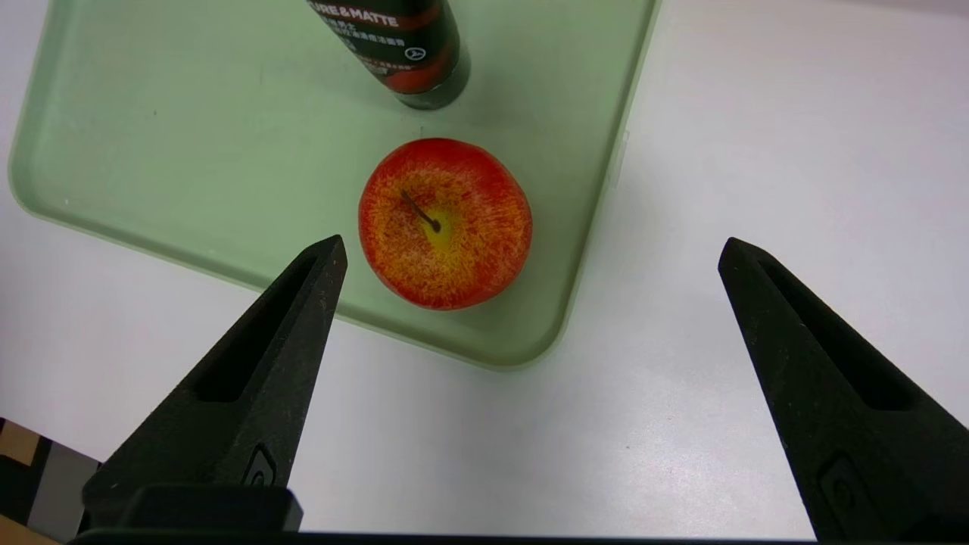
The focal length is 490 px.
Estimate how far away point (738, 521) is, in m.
0.240
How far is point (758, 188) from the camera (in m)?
0.245
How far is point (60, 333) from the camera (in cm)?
32.7
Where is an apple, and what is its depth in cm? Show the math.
Location: (445, 213)
Opposite edges: (359, 224), (531, 224)
Span in the image = 531 - 359 = 172 px
Actual span: about 7.5 cm
Distance from the camera = focal length * actual span / span in the image = 490 * 7.5 / 172 = 21.4 cm
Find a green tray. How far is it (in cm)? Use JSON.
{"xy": [213, 127], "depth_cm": 30.6}
